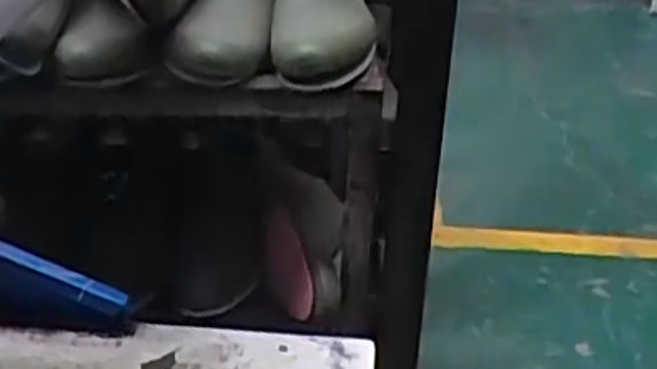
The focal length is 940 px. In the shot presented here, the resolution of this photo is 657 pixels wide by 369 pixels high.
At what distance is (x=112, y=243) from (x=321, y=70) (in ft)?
0.893

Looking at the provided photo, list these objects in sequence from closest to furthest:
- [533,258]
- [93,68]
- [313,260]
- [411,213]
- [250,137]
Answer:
[93,68] → [313,260] → [250,137] → [411,213] → [533,258]

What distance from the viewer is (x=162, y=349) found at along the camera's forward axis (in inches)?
31.31

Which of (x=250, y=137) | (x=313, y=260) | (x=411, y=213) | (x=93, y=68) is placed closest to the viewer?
(x=93, y=68)

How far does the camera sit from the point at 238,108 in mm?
810

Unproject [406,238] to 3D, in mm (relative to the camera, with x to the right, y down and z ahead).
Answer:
(118, 82, 1426)

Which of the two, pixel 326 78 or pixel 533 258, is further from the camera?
pixel 533 258

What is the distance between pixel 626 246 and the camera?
2.722 meters

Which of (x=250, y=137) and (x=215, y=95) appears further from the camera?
(x=250, y=137)

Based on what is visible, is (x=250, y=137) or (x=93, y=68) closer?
(x=93, y=68)

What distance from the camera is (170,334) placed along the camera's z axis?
2.644 ft

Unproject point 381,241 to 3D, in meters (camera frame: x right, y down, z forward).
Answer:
(0.079, 0.086, 1.410)

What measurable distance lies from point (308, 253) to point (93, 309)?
0.657 ft

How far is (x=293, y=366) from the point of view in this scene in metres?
0.790

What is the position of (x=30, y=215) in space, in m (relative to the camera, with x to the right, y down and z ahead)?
(-0.272, 0.028, 0.860)

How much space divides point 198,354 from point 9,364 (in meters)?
0.155

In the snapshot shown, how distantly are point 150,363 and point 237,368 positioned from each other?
71 mm

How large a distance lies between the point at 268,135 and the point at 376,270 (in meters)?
0.415

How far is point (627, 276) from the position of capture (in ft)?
8.481

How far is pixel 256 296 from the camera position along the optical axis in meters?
0.935

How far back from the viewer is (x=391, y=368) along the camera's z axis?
1.601 m

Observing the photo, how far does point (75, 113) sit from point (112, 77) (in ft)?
0.181

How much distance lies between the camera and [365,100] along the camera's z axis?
81.9 centimetres
